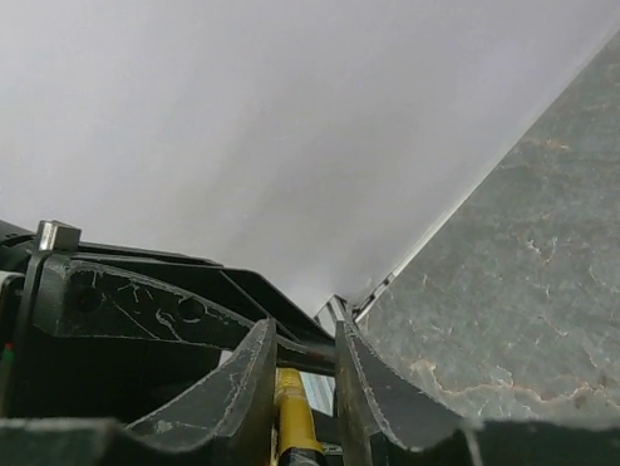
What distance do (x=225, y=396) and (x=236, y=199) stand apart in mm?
548

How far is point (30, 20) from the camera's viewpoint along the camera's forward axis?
19.25 inches

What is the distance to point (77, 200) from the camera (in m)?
0.581

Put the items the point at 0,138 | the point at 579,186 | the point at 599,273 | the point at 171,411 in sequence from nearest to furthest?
the point at 171,411 → the point at 599,273 → the point at 579,186 → the point at 0,138

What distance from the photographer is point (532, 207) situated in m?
0.522

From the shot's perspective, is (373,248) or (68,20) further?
(373,248)

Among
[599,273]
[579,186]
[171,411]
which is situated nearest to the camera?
[171,411]

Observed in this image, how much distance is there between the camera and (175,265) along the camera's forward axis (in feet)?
0.607

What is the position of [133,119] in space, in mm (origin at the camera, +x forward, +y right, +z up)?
(552, -196, 125)

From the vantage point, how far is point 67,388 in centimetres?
15.7

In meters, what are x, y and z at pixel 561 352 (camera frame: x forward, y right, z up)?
(0.418, 0.220, -0.104)

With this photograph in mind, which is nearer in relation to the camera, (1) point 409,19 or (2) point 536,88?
(1) point 409,19

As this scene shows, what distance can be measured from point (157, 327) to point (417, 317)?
0.461 metres

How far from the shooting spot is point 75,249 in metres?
0.159

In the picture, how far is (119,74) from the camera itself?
0.528m

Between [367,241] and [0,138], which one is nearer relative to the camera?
[0,138]

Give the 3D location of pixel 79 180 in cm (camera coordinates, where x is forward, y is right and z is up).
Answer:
(57.1, -26.6, 6.0)

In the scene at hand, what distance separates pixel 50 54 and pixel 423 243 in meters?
0.472

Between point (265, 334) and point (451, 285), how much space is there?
0.464 metres

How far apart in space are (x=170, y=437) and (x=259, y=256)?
610mm

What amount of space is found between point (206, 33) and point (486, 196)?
36.5cm

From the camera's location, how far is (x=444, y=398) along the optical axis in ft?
1.609

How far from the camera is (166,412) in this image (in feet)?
0.262
